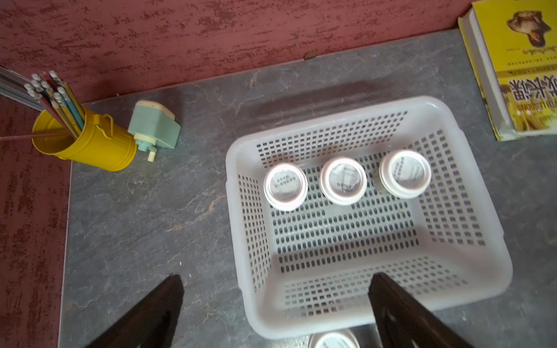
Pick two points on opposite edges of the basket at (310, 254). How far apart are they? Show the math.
True size ≈ 35.5 cm
Edge pixels: (233, 242), (487, 191)
Size in pixels = √((487 − 233)² + (242 − 191)²) = 259 px
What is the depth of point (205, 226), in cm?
38.9
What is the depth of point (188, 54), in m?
0.413
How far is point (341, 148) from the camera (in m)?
0.373
